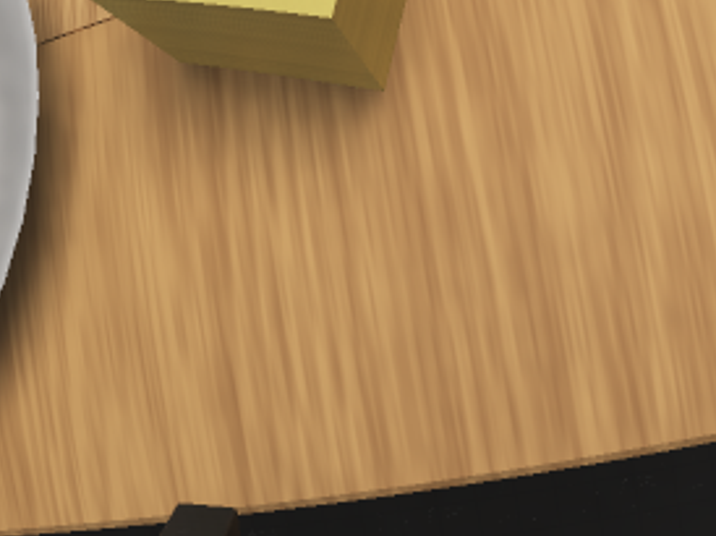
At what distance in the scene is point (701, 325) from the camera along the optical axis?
0.167 meters

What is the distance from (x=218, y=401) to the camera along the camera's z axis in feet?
0.620

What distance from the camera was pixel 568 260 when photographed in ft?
0.571

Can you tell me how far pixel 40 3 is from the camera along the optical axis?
0.677 feet

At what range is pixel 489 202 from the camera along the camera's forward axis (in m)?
0.178

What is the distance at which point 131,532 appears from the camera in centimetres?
92.6

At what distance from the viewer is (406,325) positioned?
0.181 meters

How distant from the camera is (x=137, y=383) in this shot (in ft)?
0.636
